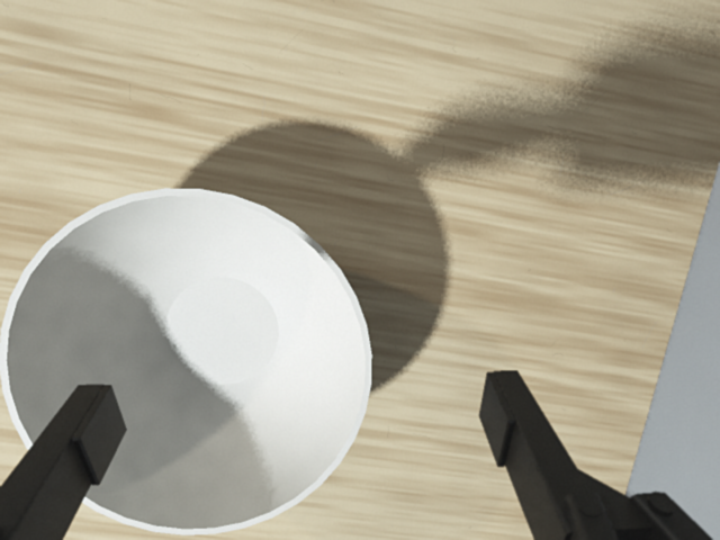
The bowl at 192,356 is at a depth of 26.6 centimeters.
Judging by eye, the spot at pixel 305,44 is 24.8 centimeters from the camera.
The spot at pixel 307,140 appears at a camera distance of 25.6 centimeters.
Along the camera's viewing axis, the spot at pixel 698,198 is 27.7 centimeters out.
A string stretched from the spot at pixel 602,258 to the bowl at 192,356 would measure 25.2 centimeters.
Judging by eye, the spot at pixel 657,398 is 59.4 centimeters from the camera.
From where the picture was taken, the spot at pixel 520,244 is about 27.4 centimeters away.
Of the spot at pixel 711,207 and the spot at pixel 602,258, the camera is closer to the spot at pixel 602,258.
